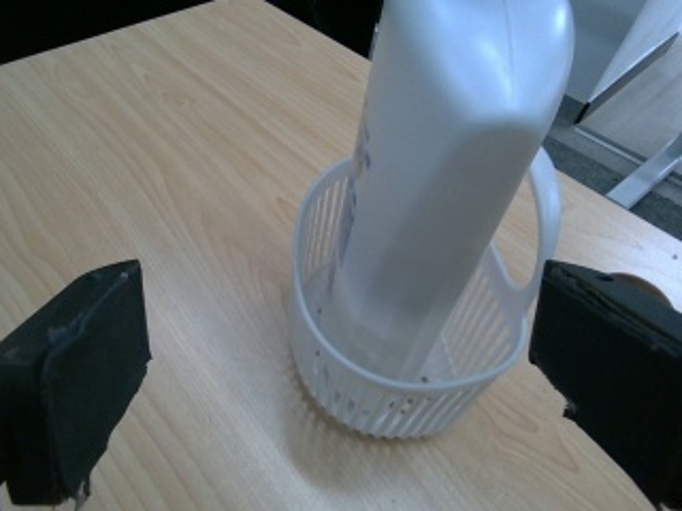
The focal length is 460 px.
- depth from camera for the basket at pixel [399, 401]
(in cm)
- I'd estimate 19.1 cm.
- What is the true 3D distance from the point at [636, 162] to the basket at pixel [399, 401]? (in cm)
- Somewhere around 151.9 cm.
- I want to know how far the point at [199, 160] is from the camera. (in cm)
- The camera is 37.5 cm from the point at [199, 160].
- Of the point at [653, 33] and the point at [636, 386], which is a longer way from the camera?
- The point at [653, 33], by depth.
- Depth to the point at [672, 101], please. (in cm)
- The camera is 164.8 cm from the point at [672, 101].
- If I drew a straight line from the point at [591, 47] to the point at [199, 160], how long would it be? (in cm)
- Somewhere around 141.5 cm.
